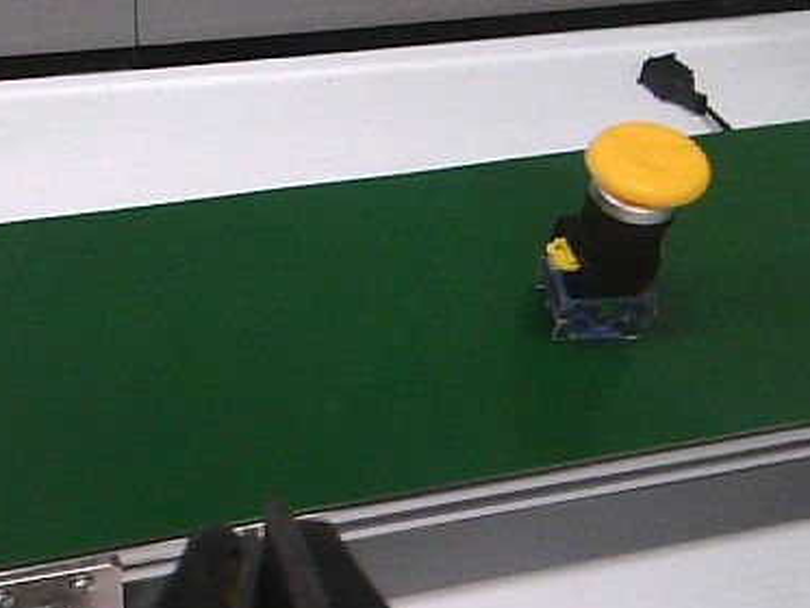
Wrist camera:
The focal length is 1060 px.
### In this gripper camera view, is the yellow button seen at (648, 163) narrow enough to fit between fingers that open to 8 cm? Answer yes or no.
yes

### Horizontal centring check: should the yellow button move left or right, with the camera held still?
left

